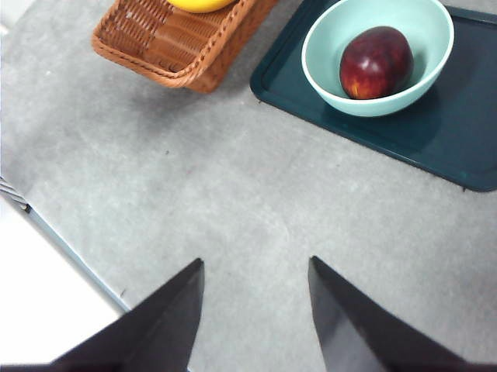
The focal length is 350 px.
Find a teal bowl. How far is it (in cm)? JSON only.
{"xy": [373, 101], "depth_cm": 27.3}
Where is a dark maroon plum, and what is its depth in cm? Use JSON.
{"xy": [376, 61], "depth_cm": 28.7}
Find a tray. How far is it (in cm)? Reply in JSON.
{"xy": [458, 139], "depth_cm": 29.5}
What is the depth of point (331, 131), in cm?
34.3
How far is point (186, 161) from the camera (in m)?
0.392
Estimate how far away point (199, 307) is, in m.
0.113
